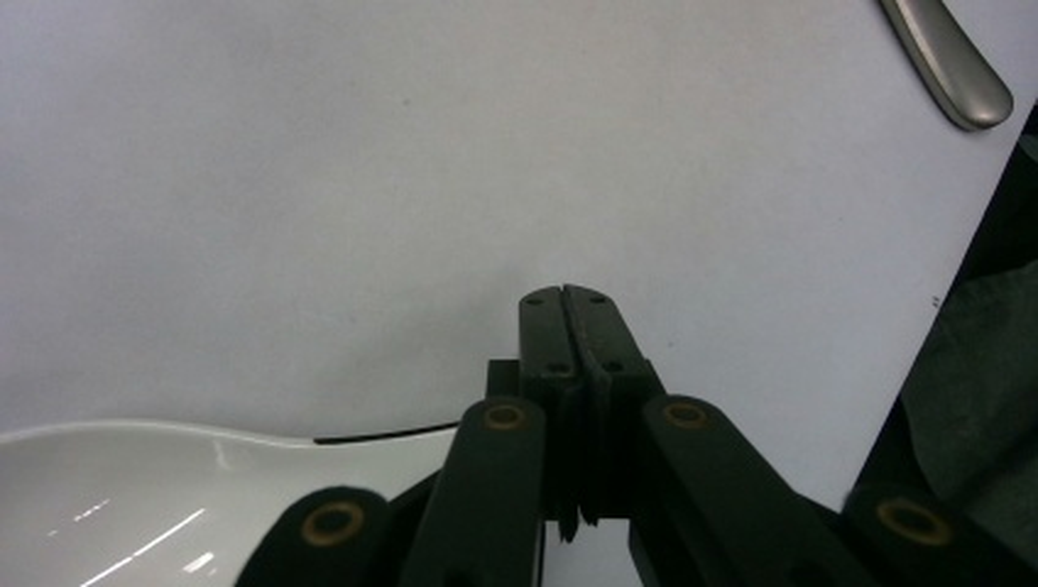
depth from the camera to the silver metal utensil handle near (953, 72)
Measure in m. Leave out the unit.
0.15
